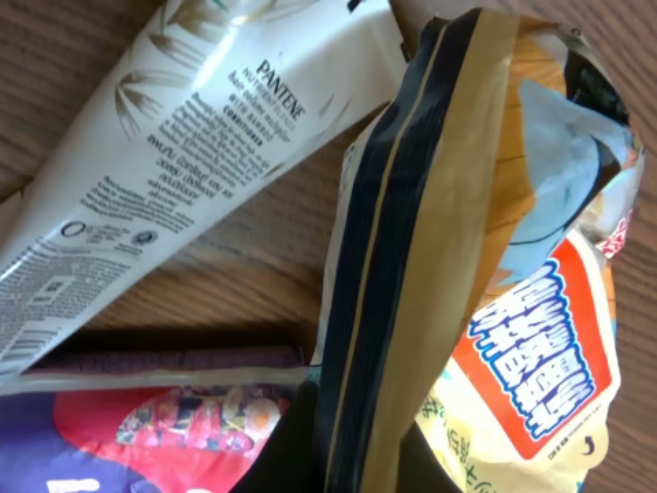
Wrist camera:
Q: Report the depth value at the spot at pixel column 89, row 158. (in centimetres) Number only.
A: 11.1
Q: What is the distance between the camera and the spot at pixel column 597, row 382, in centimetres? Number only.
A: 14.7
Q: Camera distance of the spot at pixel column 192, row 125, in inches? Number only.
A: 4.5
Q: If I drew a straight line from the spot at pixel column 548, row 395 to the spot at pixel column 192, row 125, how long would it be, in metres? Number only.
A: 0.136
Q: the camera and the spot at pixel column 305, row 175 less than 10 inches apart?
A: Yep
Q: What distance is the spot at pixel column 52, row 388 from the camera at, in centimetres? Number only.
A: 15.9
